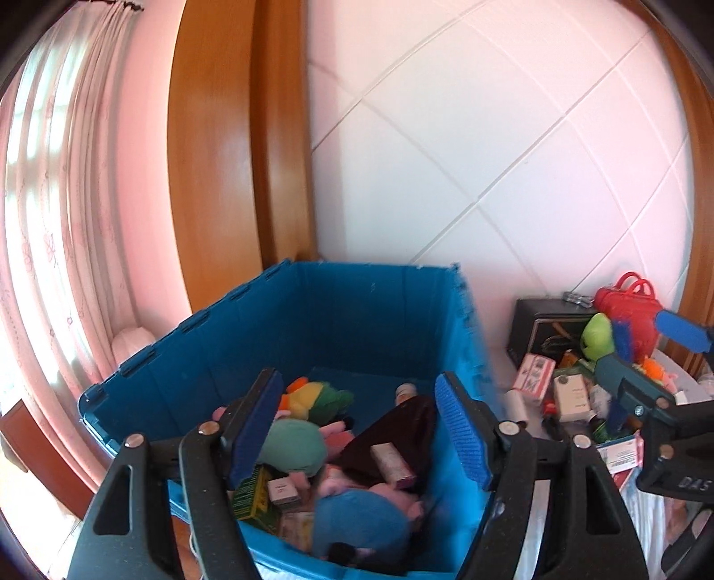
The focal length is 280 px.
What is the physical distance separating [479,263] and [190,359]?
0.708m

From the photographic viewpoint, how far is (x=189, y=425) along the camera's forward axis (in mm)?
313

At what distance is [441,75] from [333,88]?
0.954 ft

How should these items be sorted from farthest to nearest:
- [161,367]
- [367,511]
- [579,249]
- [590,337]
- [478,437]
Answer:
[579,249], [590,337], [161,367], [367,511], [478,437]

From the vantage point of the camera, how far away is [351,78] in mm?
548

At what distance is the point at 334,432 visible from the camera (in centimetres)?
39.0

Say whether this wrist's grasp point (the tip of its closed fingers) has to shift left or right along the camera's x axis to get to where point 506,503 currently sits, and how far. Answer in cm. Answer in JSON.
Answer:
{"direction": "right", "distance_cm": 3.6}

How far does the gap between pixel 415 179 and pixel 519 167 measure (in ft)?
0.977

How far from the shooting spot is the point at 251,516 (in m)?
0.231

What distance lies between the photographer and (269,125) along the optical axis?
1.757ft

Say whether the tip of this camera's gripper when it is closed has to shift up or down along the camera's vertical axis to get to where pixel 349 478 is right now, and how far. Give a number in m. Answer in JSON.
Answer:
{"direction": "down", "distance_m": 0.204}

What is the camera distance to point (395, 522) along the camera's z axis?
0.650ft

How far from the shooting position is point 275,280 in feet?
1.856

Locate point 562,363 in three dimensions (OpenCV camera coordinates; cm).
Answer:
(57.7, 17.3, 59.4)

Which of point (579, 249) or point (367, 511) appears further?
point (579, 249)

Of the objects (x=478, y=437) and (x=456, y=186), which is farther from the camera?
(x=456, y=186)

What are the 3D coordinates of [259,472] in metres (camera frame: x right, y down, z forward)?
(-0.130, 0.230, 0.301)

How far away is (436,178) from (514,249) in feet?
0.960

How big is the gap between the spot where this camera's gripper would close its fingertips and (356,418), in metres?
0.487

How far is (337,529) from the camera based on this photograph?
182 mm

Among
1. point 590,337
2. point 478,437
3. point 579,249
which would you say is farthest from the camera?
point 579,249

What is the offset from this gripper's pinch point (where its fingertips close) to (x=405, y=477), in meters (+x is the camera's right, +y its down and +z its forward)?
(0.064, 0.192, 0.167)

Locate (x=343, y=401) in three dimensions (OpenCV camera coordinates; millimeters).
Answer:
(-24, 191, 502)

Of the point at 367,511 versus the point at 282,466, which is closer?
the point at 367,511

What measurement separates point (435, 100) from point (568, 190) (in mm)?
451

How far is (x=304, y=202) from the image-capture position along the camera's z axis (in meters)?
0.608

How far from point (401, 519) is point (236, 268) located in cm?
63.7
